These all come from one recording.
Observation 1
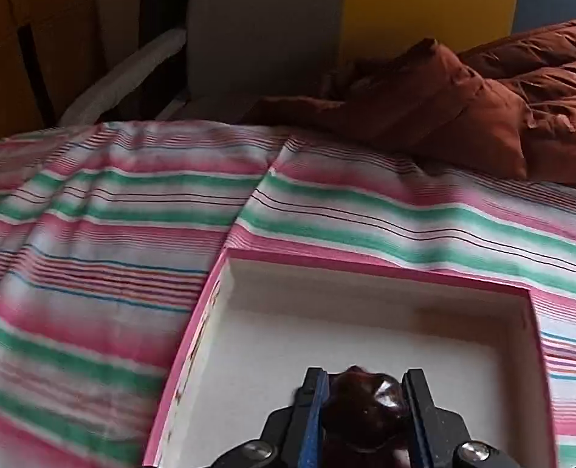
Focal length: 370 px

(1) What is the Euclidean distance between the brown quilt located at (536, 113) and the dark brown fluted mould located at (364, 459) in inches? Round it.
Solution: 15 in.
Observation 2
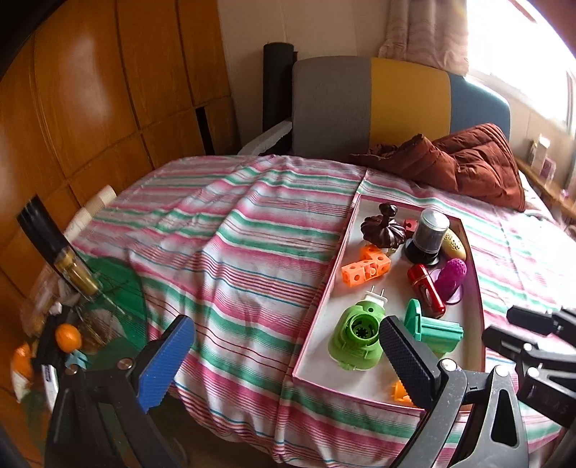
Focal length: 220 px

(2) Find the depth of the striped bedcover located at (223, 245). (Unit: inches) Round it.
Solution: 13 in.
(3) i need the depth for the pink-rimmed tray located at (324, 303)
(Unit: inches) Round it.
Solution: 9 in.
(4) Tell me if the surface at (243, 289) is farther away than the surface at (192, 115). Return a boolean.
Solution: False
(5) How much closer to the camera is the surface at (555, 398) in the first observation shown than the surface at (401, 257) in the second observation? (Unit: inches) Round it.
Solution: 4 in.
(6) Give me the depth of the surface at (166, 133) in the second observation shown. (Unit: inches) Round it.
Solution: 33 in.
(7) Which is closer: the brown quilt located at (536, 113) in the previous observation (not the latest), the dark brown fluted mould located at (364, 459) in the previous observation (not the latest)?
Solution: The dark brown fluted mould.
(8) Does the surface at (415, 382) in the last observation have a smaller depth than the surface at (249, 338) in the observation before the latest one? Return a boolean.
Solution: True
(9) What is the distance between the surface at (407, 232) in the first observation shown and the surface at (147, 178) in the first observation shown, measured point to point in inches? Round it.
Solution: 10 in.
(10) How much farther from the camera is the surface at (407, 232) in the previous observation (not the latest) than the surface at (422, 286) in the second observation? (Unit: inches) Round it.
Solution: 2 in.
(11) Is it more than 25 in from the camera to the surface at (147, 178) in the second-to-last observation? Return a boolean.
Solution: False
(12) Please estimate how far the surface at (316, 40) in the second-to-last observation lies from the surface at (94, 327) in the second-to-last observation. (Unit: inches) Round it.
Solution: 30 in.
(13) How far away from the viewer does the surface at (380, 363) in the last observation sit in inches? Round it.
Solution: 7 in.
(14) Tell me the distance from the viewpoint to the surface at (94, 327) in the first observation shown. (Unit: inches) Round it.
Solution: 9 in.
